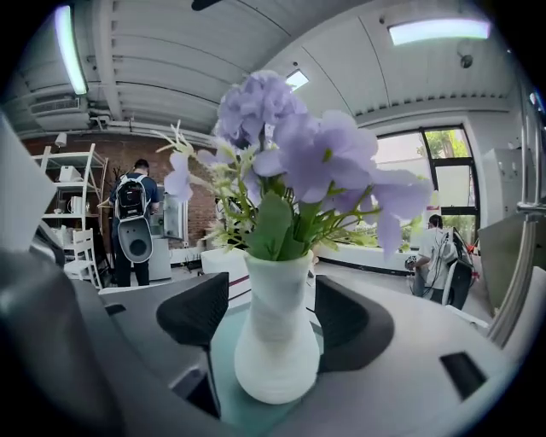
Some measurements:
sensor-to-spot at pixel (165, 201) distance (m) = 1.5
range to the spot at pixel (386, 278) (m) = 1.5
distance from camera to the spot at pixel (331, 105) (m) = 1.7
